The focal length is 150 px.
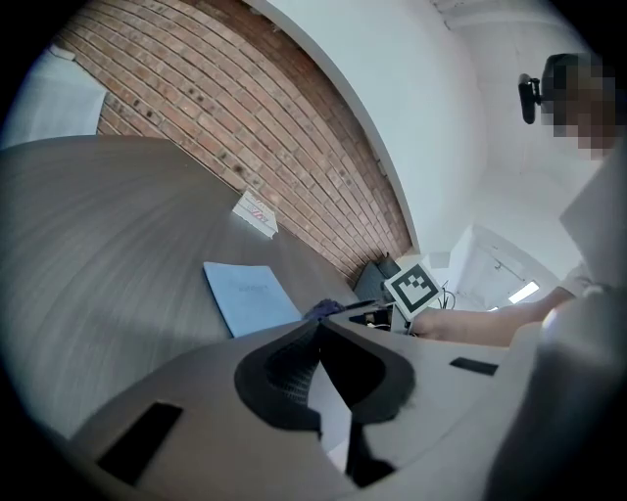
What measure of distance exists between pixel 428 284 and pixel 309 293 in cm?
30.9

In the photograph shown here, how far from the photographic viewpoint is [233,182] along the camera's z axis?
0.578 meters

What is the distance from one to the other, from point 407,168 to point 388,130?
0.844ft

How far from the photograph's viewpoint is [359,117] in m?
0.553

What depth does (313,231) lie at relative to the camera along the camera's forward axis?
2.865ft

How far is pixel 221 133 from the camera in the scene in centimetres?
45.5

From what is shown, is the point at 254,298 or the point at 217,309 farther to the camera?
the point at 254,298

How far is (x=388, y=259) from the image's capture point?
3.824 feet

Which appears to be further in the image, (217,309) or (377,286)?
(377,286)

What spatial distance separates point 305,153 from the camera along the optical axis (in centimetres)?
62.8

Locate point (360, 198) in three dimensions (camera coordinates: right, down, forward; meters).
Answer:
(0.274, -0.311, 0.873)

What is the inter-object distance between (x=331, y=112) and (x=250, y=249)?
0.722 m

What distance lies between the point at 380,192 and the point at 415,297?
899 millimetres

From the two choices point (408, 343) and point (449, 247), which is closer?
point (408, 343)

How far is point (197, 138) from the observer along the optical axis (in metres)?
0.421

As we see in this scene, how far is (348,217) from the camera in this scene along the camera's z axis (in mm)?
918

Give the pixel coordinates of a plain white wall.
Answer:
[412,99]

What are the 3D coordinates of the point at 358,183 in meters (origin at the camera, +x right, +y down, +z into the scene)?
(0.248, -0.382, 0.814)
